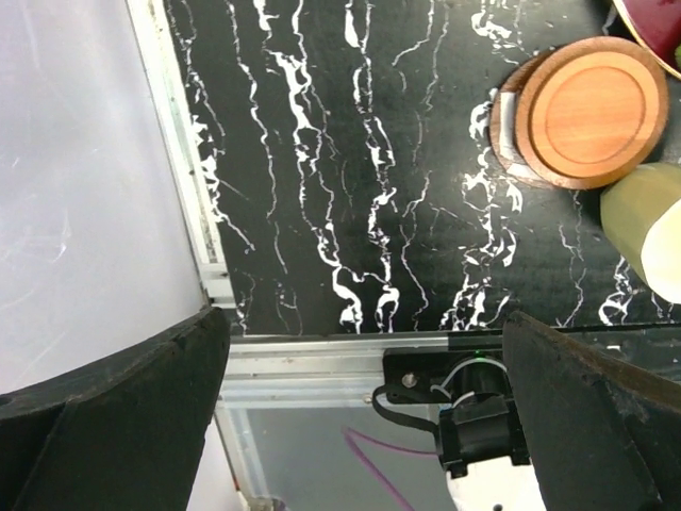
What's the camera depth reading for the spot at (49, 422)?
Answer:
It's 6.9 cm away.
Report the depth value at the spot at (453, 25).
Answer:
34.9 cm or so.
Distance between the spot at (487, 112) and the spot at (575, 251) please
Answer:
My estimate is 15.2 cm.
Camera distance of the spot at (139, 32)?
Answer:
Maybe 40.2 cm.
Tell me the distance between the camera and the spot at (575, 251).
Answer:
Roughly 40.7 cm.
